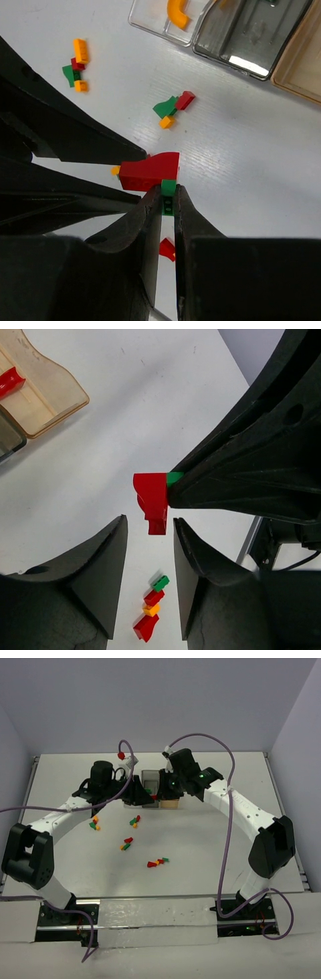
Length of the straight line joining the red brick @ (149, 170) and the containers @ (252, 33) (metres)?
=> 0.225 m
Tell me the distance from the viewpoint to the containers @ (252, 33). Give it in metres.
=> 0.279 m
The green brick @ (168, 187) closer than 0.08 m to the lens?
=> no
Quick one: depth of the red brick @ (149, 170) (metres)?
=> 0.145 m
Please report the distance between the lens and the point at (100, 65). Give it in metres.
=> 0.383 m
What is the distance between the camera and the point at (15, 124) (metres)?
=> 0.153 m
Depth order question: does the point at (279, 34) come after the point at (279, 259) going away from the camera?
=> yes
From this vantage point, how far off is the point at (214, 300) (metres)?
=> 0.029 m
